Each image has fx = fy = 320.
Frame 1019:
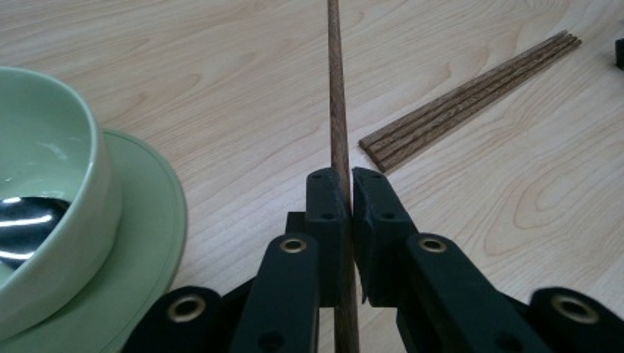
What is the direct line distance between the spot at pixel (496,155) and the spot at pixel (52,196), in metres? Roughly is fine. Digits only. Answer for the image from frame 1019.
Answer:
0.28
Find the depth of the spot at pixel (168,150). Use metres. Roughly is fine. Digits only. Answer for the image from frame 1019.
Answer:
0.21
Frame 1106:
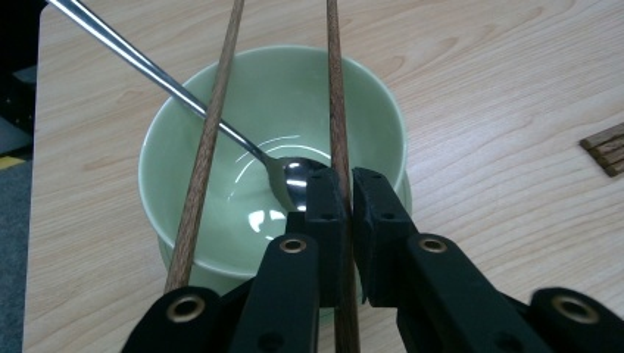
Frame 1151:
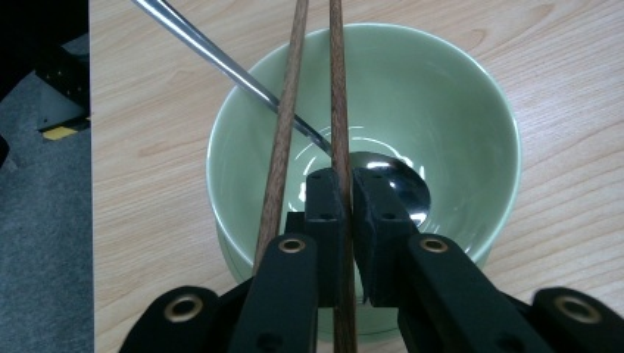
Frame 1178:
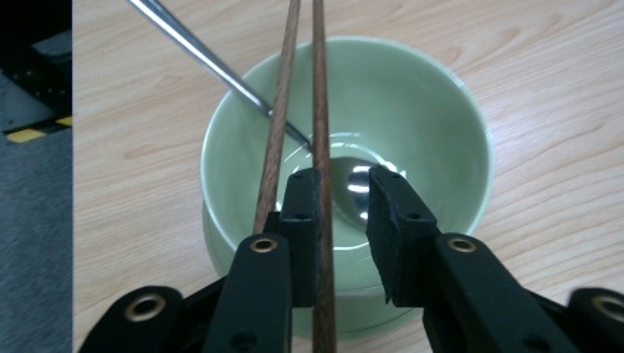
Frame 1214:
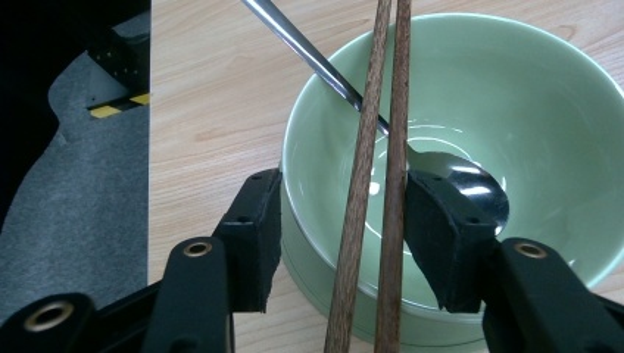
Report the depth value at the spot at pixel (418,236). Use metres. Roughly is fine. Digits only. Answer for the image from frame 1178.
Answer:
0.07
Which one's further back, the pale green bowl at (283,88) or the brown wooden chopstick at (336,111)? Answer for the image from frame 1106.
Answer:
pale green bowl
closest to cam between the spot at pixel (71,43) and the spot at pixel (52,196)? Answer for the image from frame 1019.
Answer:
spot at pixel (52,196)
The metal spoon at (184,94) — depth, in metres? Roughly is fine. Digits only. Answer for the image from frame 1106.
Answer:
0.16
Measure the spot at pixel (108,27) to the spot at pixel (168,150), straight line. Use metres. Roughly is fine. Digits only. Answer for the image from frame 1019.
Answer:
0.15
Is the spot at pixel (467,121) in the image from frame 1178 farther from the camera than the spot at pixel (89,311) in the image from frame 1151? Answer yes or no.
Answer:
no
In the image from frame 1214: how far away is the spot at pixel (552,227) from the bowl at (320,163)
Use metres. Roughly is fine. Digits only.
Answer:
0.10
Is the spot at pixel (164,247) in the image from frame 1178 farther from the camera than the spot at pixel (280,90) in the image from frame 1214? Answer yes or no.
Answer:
no
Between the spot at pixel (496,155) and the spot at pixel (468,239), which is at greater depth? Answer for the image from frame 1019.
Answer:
spot at pixel (496,155)
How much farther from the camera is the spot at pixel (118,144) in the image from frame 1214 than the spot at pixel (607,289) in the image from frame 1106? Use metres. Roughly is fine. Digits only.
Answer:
0.94
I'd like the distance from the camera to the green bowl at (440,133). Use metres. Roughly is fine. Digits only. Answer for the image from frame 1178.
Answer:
0.16
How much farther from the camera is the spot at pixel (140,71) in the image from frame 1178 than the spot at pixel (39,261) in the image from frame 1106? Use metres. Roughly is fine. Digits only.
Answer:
0.06
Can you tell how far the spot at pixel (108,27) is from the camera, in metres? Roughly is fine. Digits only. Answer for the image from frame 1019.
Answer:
0.27
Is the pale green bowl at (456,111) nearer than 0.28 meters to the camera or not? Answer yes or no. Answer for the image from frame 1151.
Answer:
yes
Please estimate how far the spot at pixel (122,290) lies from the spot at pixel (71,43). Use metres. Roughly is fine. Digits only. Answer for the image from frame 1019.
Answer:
0.22
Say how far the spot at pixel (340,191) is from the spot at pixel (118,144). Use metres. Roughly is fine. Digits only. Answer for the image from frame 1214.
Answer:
1.18
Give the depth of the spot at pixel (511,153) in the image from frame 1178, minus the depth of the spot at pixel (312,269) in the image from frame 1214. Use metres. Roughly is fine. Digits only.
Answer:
0.03
